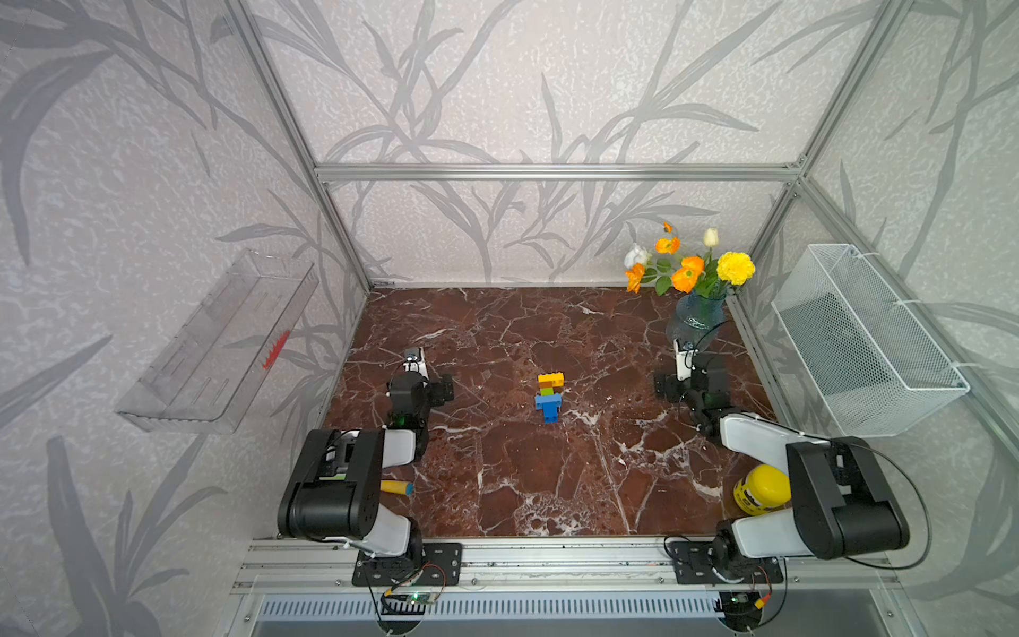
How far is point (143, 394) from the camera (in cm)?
56.3
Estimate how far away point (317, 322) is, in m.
1.013
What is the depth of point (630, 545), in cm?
78.4
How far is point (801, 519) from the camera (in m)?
0.474
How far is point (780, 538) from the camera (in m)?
0.547
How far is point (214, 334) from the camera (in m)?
0.696
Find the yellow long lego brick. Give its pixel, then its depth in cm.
(555, 379), 99.4 cm
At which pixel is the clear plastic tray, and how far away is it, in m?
(209, 366), 0.686 m
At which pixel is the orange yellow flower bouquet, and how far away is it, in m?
(709, 276), 0.889 m
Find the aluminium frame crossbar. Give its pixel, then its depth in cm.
(693, 172), 98.0 cm
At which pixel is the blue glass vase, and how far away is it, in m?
(694, 320), 0.994 m
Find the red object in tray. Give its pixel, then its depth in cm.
(281, 342), 70.1 cm
